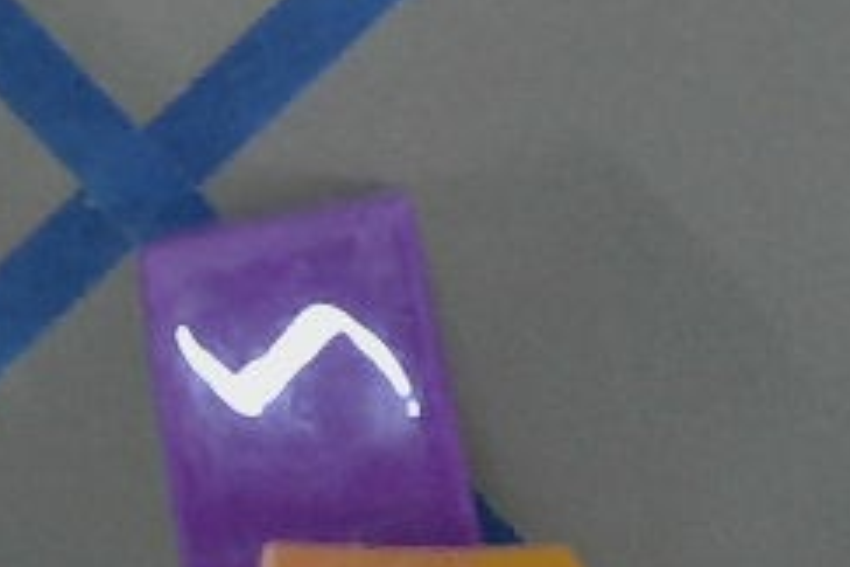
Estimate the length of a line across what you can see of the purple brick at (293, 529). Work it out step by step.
Physical size ≈ 3.2 cm
Endpoints: (184, 548), (471, 500)
Apparent size = √((471 - 184)² + (548 - 500)²) = 291 px
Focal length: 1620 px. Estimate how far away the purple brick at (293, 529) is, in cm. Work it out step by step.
Distance = focal length · physical size / apparent size = 1620 · 3.2 / 291 = 17.8 cm
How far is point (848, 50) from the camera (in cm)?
19.3
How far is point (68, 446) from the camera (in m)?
0.198
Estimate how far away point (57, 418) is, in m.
0.197
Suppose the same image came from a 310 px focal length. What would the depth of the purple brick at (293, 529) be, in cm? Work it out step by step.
Distance = focal length · physical size / apparent size = 310 · 3.2 / 291 = 3.4 cm
